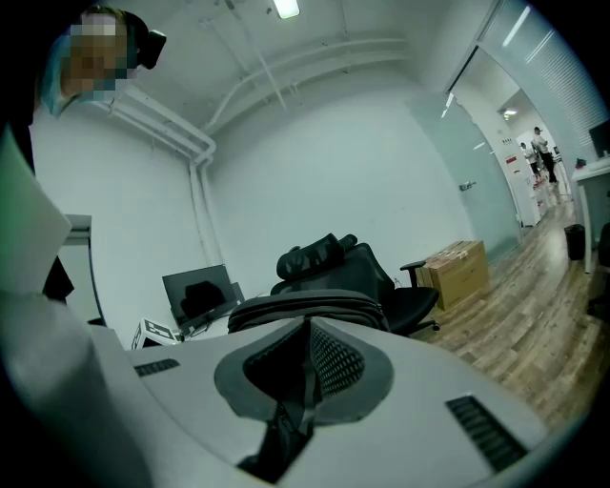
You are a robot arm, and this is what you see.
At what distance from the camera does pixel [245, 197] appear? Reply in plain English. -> Somewhere near 1.78 metres.
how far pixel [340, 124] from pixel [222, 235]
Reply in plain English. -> That's roughly 2.21 metres.
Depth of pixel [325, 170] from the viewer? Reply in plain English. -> Looks like 1.63 metres.
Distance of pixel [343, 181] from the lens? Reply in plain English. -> It's about 1.59 metres away.
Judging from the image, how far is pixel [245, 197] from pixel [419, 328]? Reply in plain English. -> Estimated: 2.39 metres.
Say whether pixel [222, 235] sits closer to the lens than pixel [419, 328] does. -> No
